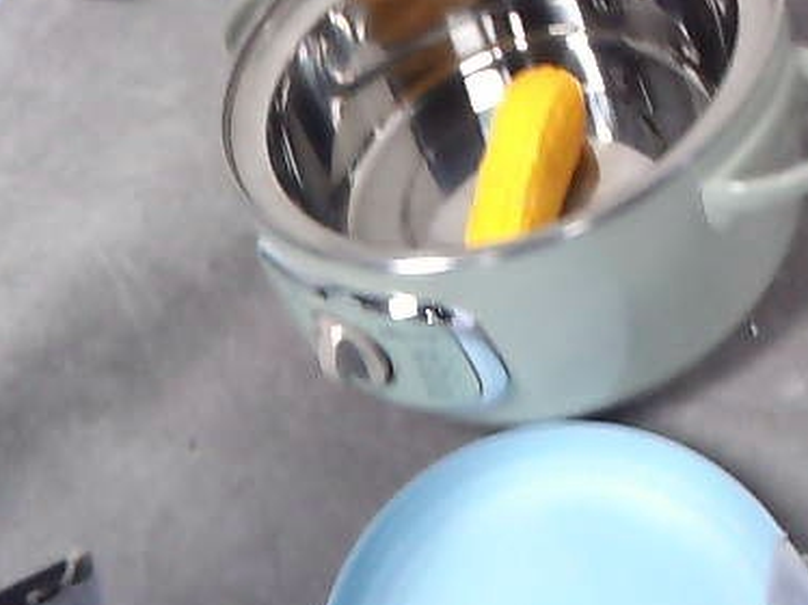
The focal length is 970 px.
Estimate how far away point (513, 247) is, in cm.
33.7
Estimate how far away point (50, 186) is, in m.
0.67
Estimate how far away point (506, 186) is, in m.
0.42
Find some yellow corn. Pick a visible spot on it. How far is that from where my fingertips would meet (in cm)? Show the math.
Where the fingertips would meet: at (444, 580), depth ≈ 13.4 cm
Yellow corn: at (536, 141), depth ≈ 42.4 cm
Forward = object depth - fingertip depth = 42.4 - 13.4 = 29.0 cm
Right of the fingertips ≈ 4.0 cm
Down from the fingertips ≈ -13.5 cm
Distance = √(forward² + right² + down²) = √(29.0² + 4.0² + (-13.5)²) = 32.2 cm
